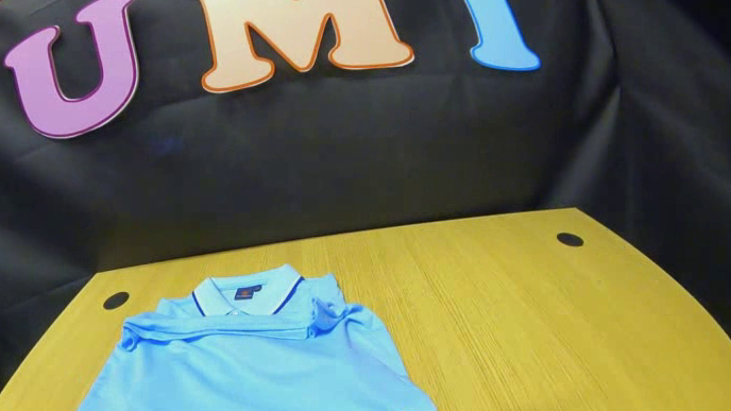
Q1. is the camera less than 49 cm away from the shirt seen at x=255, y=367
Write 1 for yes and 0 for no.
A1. 1

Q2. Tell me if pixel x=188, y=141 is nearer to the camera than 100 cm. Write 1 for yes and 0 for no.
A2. 1

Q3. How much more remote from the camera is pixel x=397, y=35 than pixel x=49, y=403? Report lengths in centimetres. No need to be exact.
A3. From the camera, pixel x=397, y=35 is more distant than pixel x=49, y=403 by 33 cm.

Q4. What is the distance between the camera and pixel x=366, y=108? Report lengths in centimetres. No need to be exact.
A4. From the look of it, pixel x=366, y=108 is 57 cm from the camera.

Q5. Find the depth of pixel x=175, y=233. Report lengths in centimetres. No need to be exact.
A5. Along the camera's viewing axis, pixel x=175, y=233 is 57 cm out.

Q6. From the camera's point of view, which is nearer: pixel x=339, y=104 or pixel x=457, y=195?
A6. Of the two, pixel x=339, y=104 and pixel x=457, y=195, the one nearest the camera is pixel x=339, y=104.

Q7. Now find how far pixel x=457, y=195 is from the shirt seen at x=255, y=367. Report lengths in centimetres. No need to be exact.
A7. The shirt seen at x=255, y=367 and pixel x=457, y=195 sit about 52 cm from each other.

